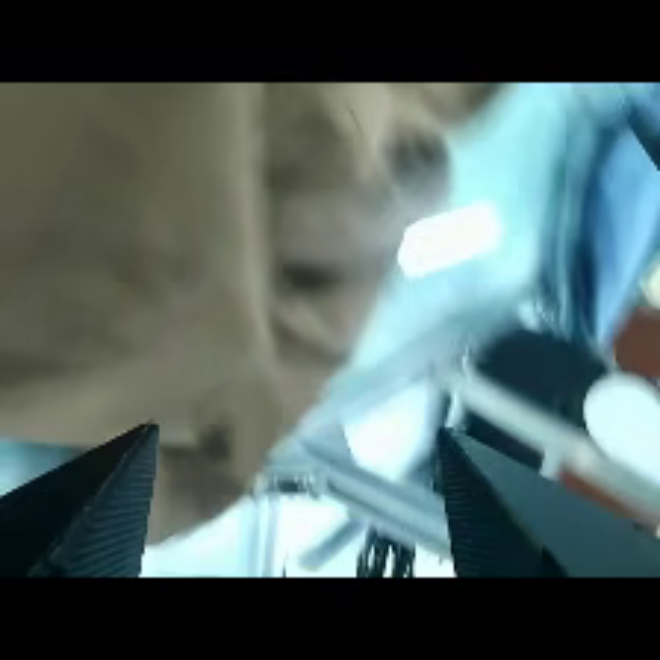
From where this photo was taken, how far away is pixel (248, 558)? Reply in plain English. Roughly 15.9 inches from the viewpoint.
From where this photo was taken, how far away is pixel (331, 461)? Reply in plain English. Roughly 17.2 inches from the viewpoint.
From where this photo was taken, how far away is pixel (204, 187)? Reply in plain English. Roughly 11.1 inches from the viewpoint.
From where this photo was taken, how far away is pixel (187, 104)? Reply in plain English. Roughly 10.3 inches from the viewpoint.
From where this photo was taken, how far away is pixel (142, 331)? Reply in plain English. Roughly 11.1 inches from the viewpoint.
